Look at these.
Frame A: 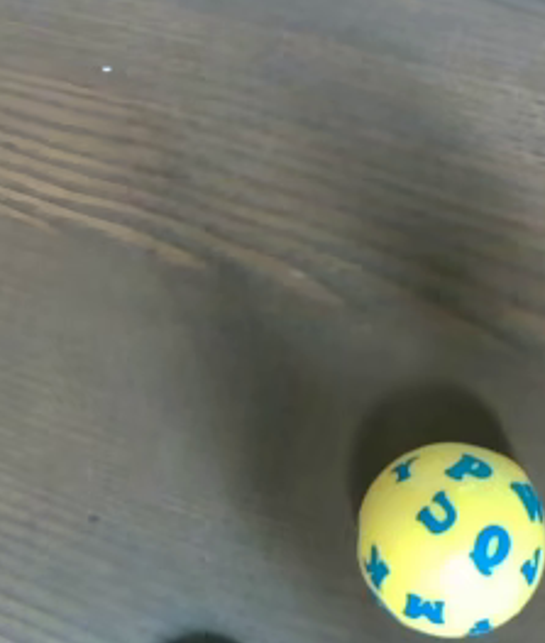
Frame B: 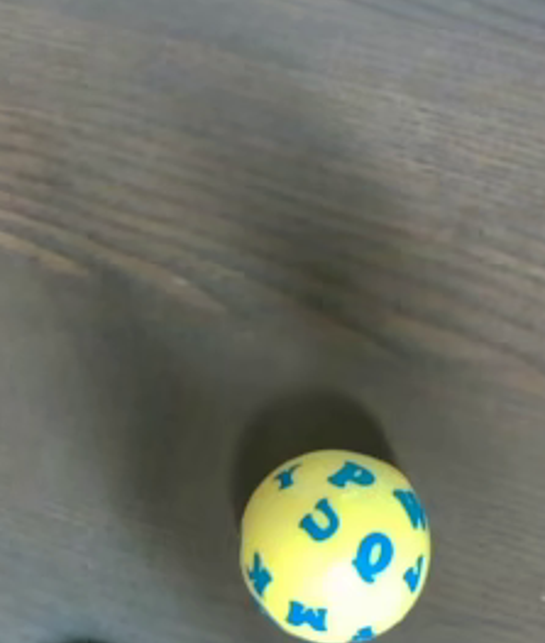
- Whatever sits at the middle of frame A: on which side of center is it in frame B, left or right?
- Left.
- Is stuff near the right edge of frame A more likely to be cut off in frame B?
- No.
